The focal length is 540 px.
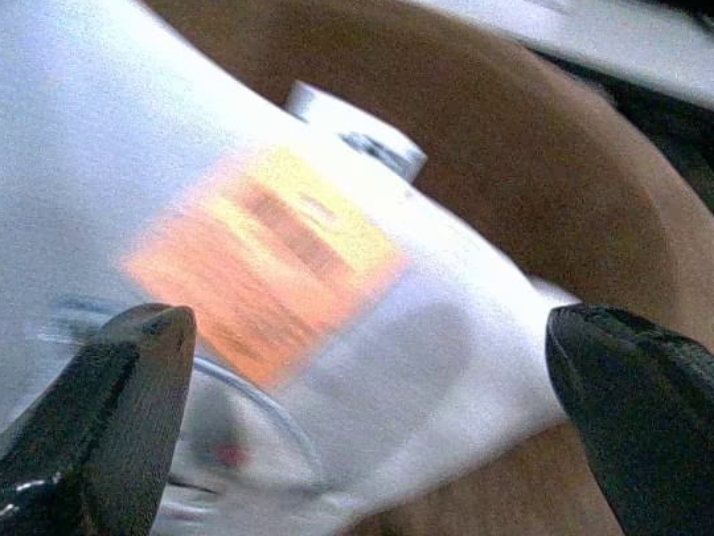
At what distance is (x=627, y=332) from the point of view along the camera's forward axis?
85mm

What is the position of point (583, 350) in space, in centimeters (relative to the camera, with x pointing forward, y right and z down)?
(9.4, 3.9, 1.4)

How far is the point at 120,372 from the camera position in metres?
0.069

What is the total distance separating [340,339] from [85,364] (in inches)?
3.52

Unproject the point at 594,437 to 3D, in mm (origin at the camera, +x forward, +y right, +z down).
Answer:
(92, 40, 29)

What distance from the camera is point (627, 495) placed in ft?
0.272

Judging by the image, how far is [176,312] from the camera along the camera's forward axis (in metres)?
0.096

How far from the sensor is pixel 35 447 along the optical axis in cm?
6.0

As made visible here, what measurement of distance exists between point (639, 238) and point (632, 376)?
43.6 cm

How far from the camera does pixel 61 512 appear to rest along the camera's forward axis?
0.057m

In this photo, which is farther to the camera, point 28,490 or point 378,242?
point 378,242

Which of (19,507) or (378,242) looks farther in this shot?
(378,242)

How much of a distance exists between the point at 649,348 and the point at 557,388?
0.028 metres

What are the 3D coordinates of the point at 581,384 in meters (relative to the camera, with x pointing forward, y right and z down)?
(0.096, 0.039, 0.021)

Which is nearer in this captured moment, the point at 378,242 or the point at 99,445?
the point at 99,445

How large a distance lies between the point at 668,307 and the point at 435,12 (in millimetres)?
419

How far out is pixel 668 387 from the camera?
0.074m

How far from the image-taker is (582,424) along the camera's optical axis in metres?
0.096

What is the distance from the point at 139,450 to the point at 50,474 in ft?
0.056

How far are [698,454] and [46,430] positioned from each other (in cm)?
8.0

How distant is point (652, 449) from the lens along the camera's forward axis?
0.077m
